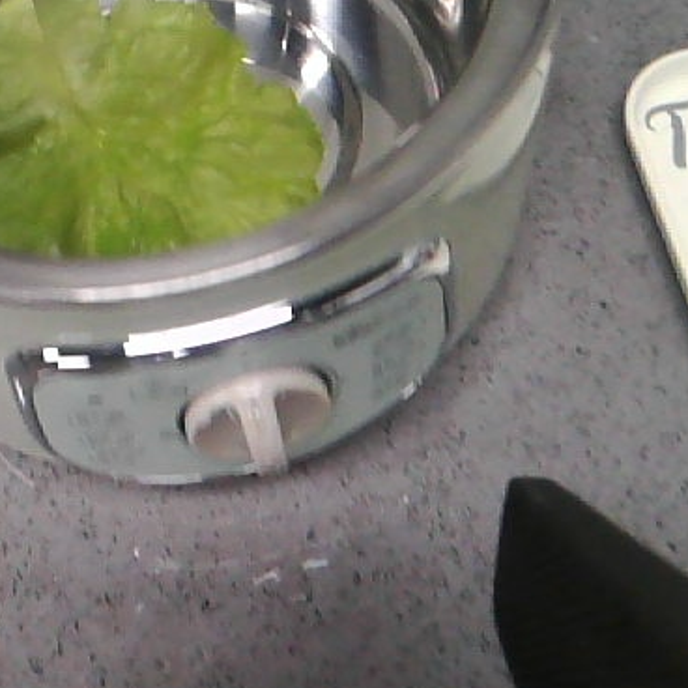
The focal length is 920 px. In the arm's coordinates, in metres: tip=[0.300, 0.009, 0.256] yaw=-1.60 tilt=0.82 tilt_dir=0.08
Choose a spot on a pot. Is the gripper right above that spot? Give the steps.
Pot: pixel (227, 358)
Where the gripper would land: (294, 671)
Error right in the image ≈ -0.010 m
Error up in the image ≈ 0.061 m
Image right, in the arm's axes = (cos(yaw), sin(yaw)) = (cos(-1.60), sin(-1.60)) = (-0.029, -1.000)
Image up, in the arm's axes = (-sin(yaw), cos(yaw)) = (1.000, -0.029)
Move = error right * image right + error up * image up = -0.010 * (-0.029, -1.000) + 0.061 * (1.000, -0.029) = (0.061, 0.008) m
Target = tip + move = (0.300, 0.009) + (0.061, 0.008) = (0.361, 0.017) m
Length of the move = sqrt(0.061^2 + 0.008^2) = 0.062 m
Lined up (within 0.02 m)? 0.062 >= 0.02, so no
